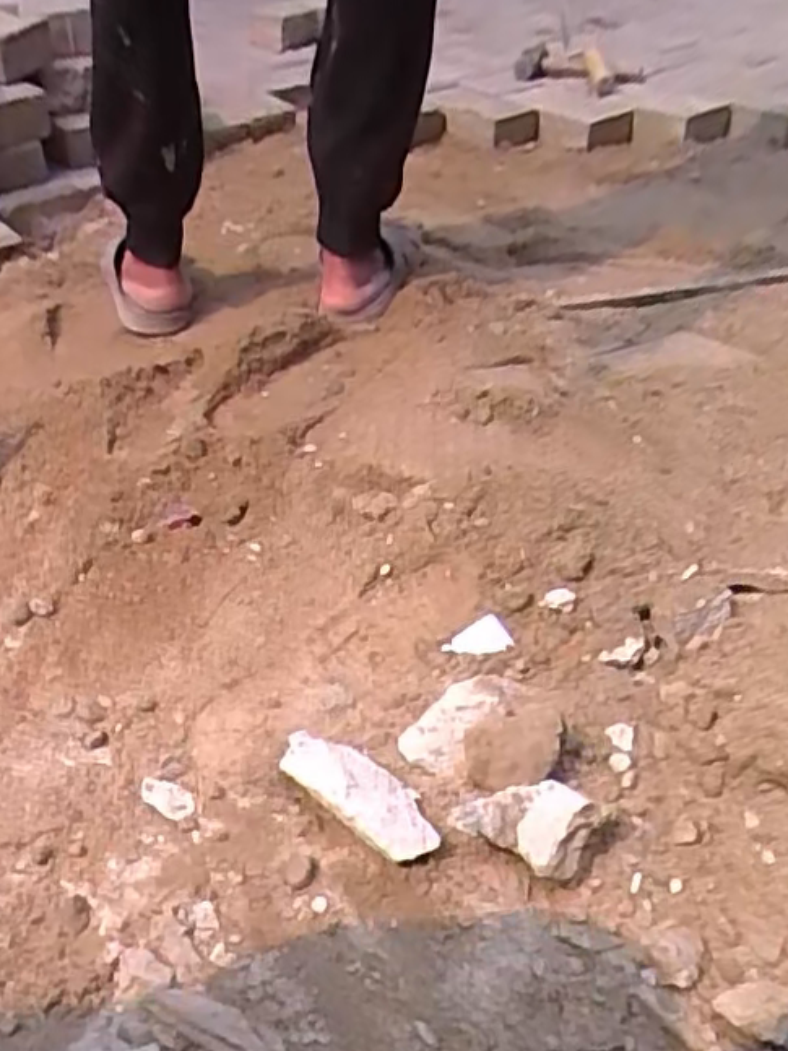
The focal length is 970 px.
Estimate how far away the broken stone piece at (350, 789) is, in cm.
68.6
